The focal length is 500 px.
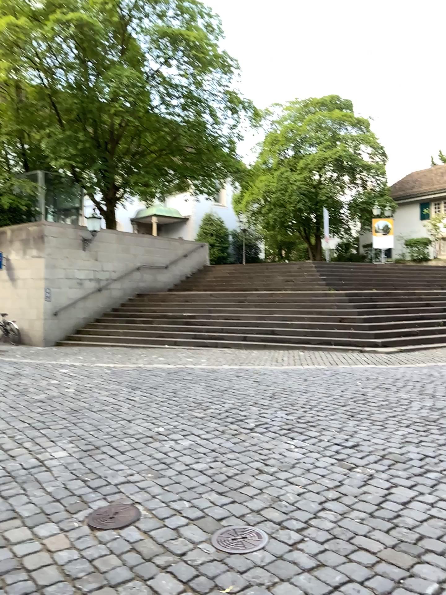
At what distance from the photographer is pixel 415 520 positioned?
9.04 feet

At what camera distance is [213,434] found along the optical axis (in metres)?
4.48

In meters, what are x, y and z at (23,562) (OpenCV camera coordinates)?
(-1.00, 1.32, 2.46)

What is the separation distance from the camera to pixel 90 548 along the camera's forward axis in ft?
8.43

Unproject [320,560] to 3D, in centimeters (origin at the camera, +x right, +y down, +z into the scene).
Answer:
(47, 128, 240)

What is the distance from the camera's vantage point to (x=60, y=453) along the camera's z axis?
4.01 metres

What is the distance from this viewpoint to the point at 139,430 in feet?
15.2

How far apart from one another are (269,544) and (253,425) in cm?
218

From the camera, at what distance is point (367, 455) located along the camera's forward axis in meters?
3.81

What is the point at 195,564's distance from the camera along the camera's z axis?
2.39 metres

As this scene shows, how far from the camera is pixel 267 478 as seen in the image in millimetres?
3420

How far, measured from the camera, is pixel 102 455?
3.95 metres

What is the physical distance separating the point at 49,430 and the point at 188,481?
186 cm

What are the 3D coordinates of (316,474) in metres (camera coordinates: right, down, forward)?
(0.64, 1.25, 3.48)
